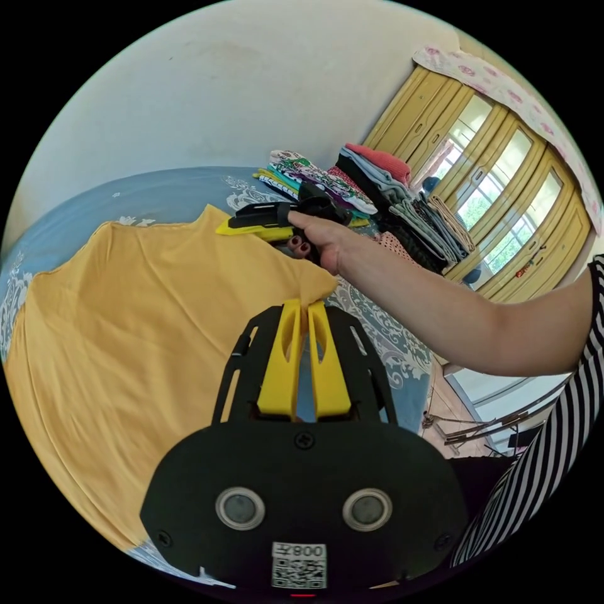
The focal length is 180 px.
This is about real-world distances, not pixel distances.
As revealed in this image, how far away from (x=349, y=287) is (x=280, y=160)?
0.568 metres

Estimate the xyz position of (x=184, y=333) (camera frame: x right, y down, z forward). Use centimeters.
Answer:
(-15.7, 3.3, 19.8)

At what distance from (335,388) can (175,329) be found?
0.728 ft

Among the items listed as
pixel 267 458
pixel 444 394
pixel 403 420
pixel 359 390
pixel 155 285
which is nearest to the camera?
pixel 267 458

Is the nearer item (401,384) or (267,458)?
(267,458)

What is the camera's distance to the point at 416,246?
729 mm

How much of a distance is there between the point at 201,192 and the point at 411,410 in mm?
797

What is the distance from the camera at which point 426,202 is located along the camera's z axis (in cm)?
69.0

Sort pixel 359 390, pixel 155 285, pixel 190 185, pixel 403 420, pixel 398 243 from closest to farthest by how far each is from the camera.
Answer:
1. pixel 359 390
2. pixel 155 285
3. pixel 403 420
4. pixel 190 185
5. pixel 398 243

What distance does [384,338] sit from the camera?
1.252 ft

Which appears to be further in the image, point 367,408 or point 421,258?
point 421,258

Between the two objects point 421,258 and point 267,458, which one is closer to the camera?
point 267,458

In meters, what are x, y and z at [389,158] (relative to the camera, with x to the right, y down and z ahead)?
(0.480, -0.839, 0.717)

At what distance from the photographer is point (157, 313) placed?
19.4 cm

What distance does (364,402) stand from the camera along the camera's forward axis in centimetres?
6.3

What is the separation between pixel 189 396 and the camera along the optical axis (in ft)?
0.535

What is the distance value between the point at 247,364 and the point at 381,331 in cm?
37.8

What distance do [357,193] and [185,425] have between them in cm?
71.4

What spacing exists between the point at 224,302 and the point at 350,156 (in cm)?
111.4

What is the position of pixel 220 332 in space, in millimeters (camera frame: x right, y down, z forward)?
(-113, 33, 221)

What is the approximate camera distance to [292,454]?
0.043m

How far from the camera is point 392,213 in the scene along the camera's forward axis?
83.9cm

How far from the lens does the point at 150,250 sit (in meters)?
0.230
